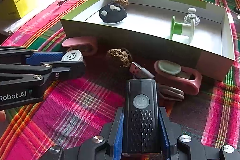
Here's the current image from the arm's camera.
From the look of it, the brown pitted ball at (119,57) is 144 mm from the camera.
The physical width of the black flashlight at (141,117) comes out to 26 mm.
Of the USB plug at (138,68) and the black flashlight at (141,117), the shallower in depth is the black flashlight.
